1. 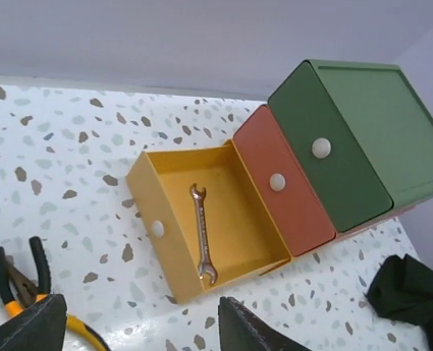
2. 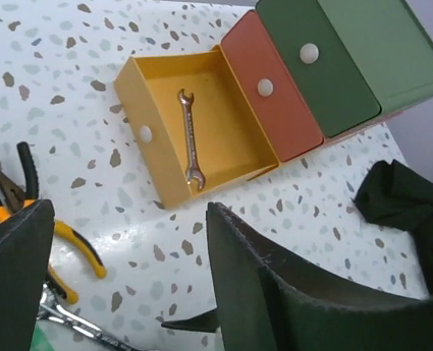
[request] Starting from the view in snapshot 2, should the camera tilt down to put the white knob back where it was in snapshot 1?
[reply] no
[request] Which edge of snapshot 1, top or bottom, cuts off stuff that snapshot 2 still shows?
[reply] bottom
